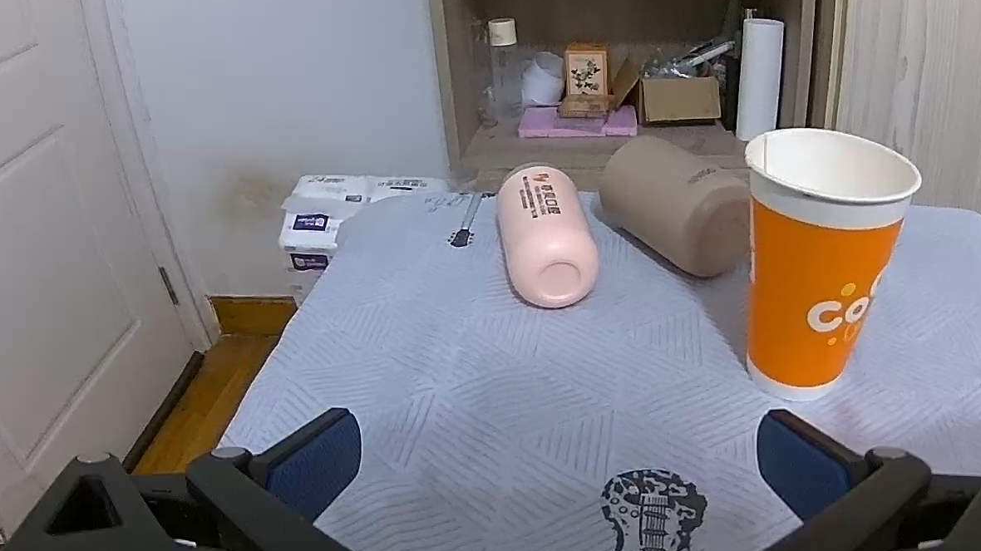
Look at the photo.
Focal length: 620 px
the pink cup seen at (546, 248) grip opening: 2.3 in
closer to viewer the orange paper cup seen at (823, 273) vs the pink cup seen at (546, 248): the orange paper cup
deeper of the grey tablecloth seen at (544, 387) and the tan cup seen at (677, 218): the tan cup
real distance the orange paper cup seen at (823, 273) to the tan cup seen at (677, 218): 5.8 in
